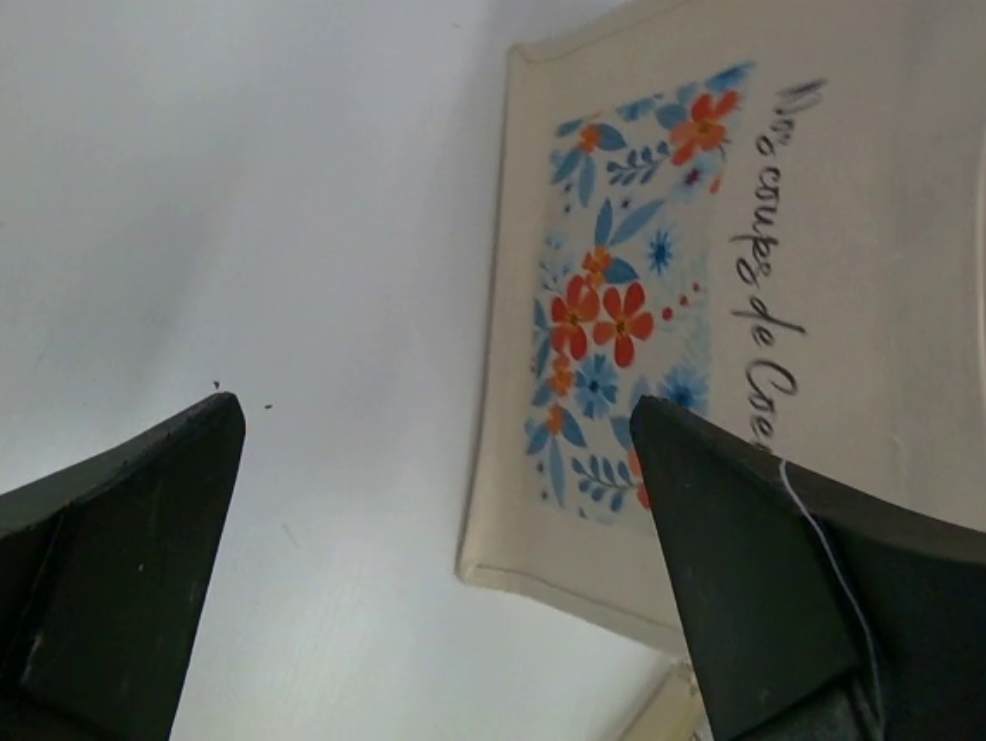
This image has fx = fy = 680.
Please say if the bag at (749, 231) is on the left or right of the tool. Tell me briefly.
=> In this image, the bag at (749, 231) sits on the gripper's right.
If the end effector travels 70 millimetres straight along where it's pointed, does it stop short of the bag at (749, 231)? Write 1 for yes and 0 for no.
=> 1
